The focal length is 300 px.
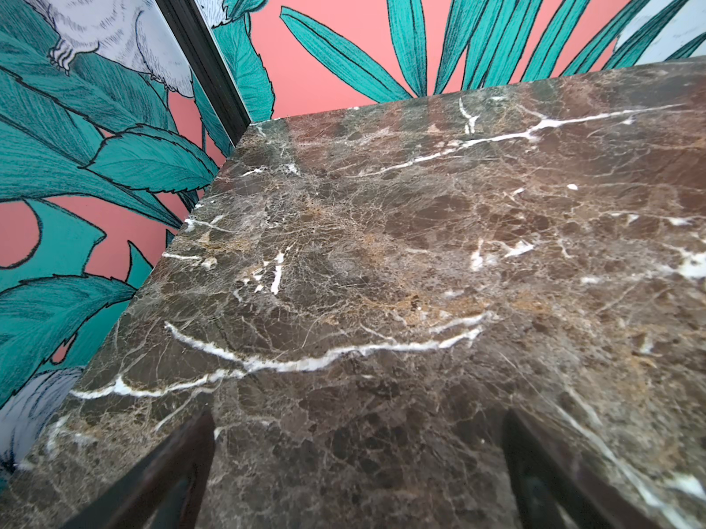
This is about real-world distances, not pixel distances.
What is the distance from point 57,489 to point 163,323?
3.93 inches

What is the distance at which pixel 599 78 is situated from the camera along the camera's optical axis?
0.30m

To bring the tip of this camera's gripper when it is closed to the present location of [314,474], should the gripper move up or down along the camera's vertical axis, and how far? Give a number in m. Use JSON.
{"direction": "down", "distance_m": 0.049}

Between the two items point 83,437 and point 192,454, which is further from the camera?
point 83,437

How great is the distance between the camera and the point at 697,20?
0.959 feet

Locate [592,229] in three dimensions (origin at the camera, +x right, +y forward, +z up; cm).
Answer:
(16.0, 19.6, 2.2)

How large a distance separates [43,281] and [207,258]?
121mm

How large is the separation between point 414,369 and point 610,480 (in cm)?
9.0

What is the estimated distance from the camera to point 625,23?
0.30 meters

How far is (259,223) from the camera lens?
0.28m

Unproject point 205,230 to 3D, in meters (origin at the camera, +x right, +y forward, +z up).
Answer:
(-0.145, 0.292, 0.032)

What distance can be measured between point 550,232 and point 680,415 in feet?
0.36

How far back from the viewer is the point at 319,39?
0.36 metres

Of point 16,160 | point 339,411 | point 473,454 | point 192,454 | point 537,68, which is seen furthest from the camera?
point 537,68

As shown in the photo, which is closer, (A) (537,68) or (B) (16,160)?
(B) (16,160)

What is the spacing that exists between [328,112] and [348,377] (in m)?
0.33

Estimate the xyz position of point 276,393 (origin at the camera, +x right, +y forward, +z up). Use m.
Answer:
(-0.045, 0.179, -0.072)

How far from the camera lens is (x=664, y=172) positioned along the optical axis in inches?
8.30

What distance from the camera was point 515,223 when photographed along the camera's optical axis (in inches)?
8.41

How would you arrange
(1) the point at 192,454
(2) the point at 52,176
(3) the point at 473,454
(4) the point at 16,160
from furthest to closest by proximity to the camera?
(2) the point at 52,176 > (4) the point at 16,160 > (3) the point at 473,454 > (1) the point at 192,454

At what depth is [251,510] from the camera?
0.485 ft

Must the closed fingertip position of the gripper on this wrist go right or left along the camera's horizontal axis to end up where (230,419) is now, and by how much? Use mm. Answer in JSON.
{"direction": "left", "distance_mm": 71}

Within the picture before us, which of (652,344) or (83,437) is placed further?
(83,437)

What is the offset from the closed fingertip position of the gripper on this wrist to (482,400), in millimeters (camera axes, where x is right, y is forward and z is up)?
(67, 58, -16)

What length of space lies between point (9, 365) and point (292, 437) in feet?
0.73

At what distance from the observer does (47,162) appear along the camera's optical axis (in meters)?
0.24

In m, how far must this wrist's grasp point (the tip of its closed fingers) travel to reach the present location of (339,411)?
0.07
